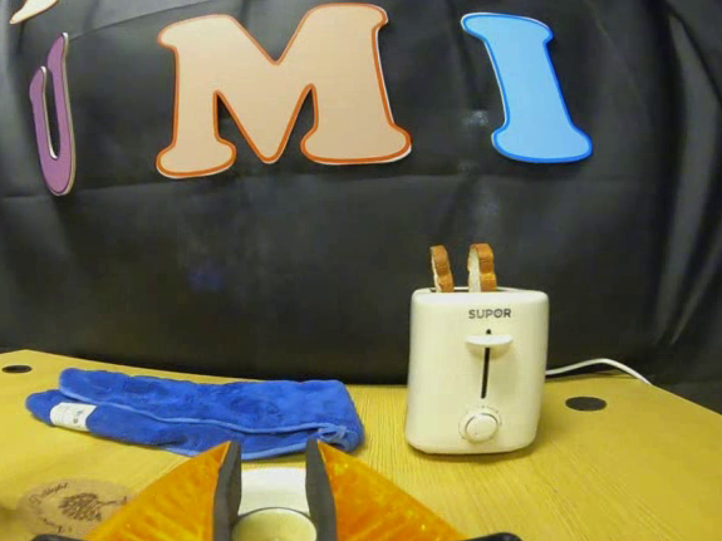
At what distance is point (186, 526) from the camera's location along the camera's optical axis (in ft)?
0.23

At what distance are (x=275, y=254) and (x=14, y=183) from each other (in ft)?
1.88

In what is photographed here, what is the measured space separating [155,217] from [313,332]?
321 mm

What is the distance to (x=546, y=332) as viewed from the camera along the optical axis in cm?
33.7

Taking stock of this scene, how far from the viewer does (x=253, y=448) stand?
330 mm

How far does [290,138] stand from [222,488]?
21.23 inches

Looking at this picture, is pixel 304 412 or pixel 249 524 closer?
pixel 249 524

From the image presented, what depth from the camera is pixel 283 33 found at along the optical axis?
0.53 metres

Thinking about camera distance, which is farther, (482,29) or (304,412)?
(482,29)

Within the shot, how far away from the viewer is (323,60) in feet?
1.75

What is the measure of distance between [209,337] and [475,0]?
0.81 metres

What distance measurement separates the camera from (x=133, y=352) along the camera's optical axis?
1.976 ft

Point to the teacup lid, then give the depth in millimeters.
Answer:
(274,536), 88 millimeters

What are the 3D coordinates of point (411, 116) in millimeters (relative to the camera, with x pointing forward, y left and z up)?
(549, -83, 255)

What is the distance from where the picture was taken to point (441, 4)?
1.773 feet

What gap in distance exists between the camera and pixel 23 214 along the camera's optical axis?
55.5cm

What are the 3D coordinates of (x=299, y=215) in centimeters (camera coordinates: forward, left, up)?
(56.0, 8.6, 9.0)

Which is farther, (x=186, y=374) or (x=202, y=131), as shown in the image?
(x=186, y=374)
